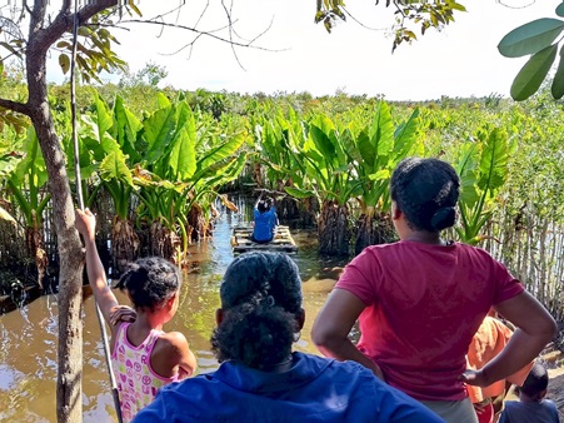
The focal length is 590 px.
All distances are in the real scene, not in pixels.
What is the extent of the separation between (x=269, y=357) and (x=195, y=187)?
812 centimetres

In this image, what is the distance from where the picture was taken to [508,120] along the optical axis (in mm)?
11961

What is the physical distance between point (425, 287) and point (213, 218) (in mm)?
10507

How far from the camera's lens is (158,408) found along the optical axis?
110 centimetres

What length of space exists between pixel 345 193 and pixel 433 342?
8.06 metres

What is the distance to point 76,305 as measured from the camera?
2.21m

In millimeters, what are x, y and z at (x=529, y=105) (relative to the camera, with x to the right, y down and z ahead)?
(2997, -1279, 7085)

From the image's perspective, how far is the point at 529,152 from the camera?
21.0 ft

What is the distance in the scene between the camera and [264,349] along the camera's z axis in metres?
1.16

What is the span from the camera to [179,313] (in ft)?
25.2

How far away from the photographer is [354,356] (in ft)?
5.67

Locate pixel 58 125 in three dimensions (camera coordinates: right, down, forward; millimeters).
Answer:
(-4125, -1580, 11011)

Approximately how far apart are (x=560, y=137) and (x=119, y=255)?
19.9 feet

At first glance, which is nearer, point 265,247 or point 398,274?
point 398,274

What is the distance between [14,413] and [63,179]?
376cm

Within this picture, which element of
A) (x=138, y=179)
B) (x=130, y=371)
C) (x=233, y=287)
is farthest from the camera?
(x=138, y=179)

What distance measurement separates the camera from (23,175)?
292 inches

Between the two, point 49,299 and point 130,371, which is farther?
point 49,299

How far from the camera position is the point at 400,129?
9.01 meters

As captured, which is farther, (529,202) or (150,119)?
(150,119)

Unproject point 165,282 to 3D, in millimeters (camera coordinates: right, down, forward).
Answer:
(-422, 257, 2159)

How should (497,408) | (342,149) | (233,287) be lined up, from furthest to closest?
(342,149), (497,408), (233,287)

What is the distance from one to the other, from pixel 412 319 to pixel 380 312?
3.8 inches
